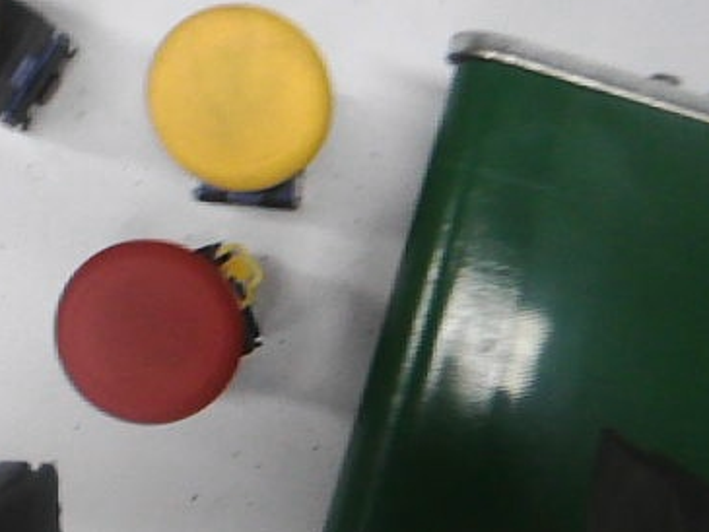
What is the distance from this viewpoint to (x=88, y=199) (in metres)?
0.264

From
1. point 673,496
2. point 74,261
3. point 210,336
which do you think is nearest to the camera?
point 673,496

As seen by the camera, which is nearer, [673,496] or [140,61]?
[673,496]

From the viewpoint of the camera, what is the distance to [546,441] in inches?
7.95

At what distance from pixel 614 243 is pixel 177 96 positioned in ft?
0.314

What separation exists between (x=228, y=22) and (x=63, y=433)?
131 mm

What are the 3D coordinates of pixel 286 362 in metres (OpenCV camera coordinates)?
(-0.019, 0.027, 0.267)

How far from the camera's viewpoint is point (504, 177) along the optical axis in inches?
7.93

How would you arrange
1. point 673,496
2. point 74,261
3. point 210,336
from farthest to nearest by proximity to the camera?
point 74,261, point 210,336, point 673,496

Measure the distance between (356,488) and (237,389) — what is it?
0.239ft

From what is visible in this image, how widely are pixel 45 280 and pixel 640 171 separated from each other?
15.9 centimetres

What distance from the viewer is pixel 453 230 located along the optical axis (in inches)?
7.94

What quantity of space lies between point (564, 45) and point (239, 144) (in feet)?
0.396

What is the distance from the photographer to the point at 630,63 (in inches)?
10.79

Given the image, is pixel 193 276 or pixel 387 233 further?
pixel 387 233

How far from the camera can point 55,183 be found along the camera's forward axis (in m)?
0.263

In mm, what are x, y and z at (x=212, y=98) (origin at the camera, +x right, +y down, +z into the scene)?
(-29, -34, 193)

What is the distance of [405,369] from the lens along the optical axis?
20.2 centimetres

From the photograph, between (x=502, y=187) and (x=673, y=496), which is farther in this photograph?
(x=502, y=187)

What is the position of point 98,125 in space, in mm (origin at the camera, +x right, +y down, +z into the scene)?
(-71, -39, 264)

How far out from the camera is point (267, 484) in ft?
0.874

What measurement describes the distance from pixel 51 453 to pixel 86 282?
9.2 cm

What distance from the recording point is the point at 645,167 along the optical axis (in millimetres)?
203
